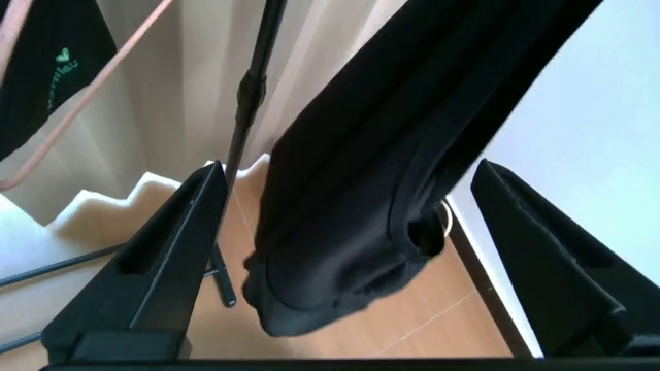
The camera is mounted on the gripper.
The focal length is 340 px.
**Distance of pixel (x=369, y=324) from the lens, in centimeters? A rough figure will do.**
123 centimeters.

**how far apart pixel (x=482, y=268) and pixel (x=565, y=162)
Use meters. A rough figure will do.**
0.57 meters.

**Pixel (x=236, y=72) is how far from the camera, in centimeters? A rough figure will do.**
84 centimeters.

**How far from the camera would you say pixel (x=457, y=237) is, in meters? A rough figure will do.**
1.49 meters.

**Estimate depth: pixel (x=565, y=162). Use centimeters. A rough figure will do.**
103 centimeters.

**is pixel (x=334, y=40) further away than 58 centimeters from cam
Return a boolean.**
True

